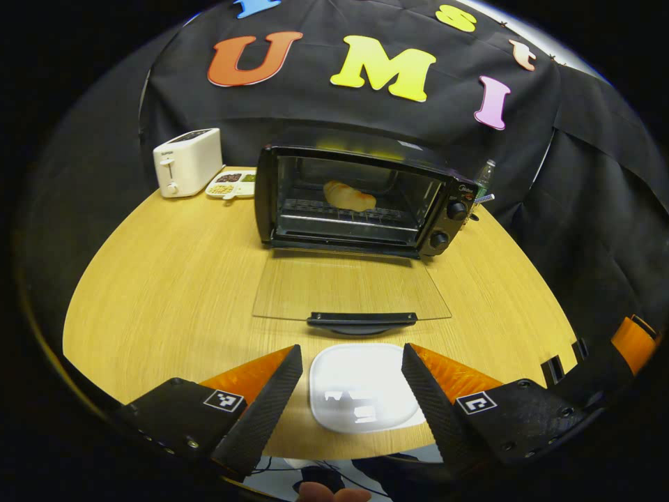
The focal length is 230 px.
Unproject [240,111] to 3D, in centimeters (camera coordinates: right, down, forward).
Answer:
(-34.8, -54.9, 58.3)

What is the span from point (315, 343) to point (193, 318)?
0.585 ft

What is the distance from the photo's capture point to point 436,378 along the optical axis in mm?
89

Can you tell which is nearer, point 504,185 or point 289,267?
point 289,267

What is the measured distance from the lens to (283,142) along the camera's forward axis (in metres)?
0.279

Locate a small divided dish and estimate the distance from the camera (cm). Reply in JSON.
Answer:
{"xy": [232, 185], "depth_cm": 51.9}

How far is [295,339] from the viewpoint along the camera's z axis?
26.6 centimetres

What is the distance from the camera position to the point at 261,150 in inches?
10.18

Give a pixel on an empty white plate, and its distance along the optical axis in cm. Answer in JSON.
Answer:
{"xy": [361, 387], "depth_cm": 21.8}

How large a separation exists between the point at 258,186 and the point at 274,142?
76mm

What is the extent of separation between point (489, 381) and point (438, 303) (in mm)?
278

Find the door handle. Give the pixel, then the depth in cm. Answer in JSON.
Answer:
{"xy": [361, 321], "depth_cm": 24.3}

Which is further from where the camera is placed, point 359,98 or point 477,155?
point 477,155

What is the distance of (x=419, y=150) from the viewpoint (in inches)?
15.33

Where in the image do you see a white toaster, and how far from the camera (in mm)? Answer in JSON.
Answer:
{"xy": [186, 162], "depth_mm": 403}

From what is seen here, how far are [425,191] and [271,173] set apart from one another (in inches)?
10.35

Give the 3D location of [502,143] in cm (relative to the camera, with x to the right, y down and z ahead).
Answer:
(71.4, -54.6, 65.5)

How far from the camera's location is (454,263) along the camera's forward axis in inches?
16.44

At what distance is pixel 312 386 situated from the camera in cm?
21.4

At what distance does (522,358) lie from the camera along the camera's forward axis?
24.1 centimetres

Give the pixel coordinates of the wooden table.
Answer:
(159,279)

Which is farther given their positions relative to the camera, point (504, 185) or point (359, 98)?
point (504, 185)

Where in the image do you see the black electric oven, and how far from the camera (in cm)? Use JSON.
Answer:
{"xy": [346, 192], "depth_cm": 37.6}
